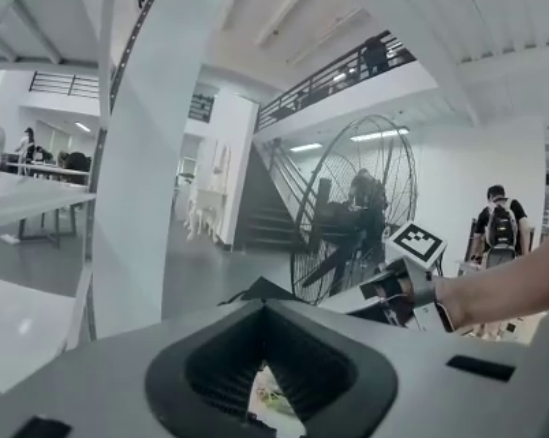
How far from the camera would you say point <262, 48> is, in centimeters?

It's roughly 416.9 centimeters from the lens.

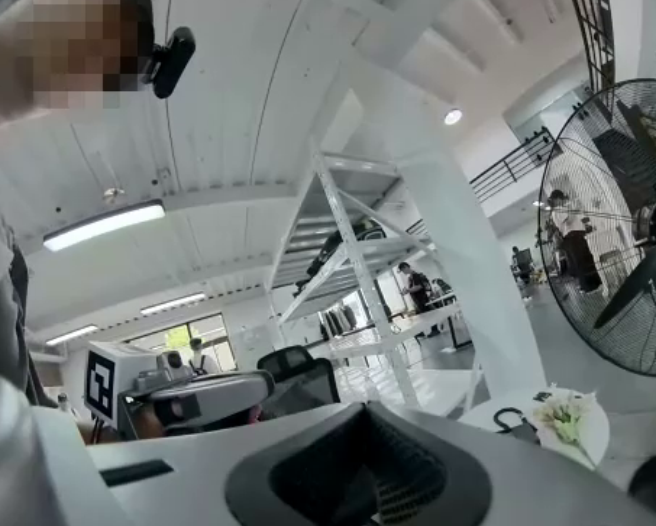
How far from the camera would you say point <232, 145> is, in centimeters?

It's roughly 184.9 centimeters from the lens.

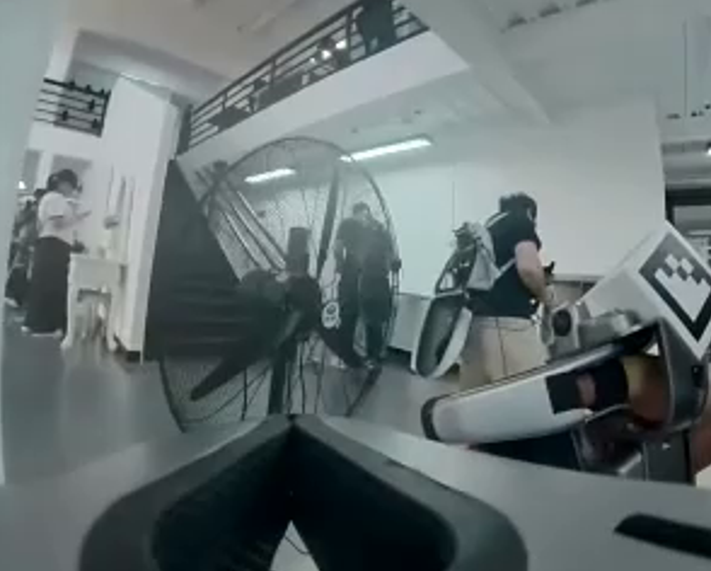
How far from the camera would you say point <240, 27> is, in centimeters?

It's roughly 446.6 centimeters from the lens.

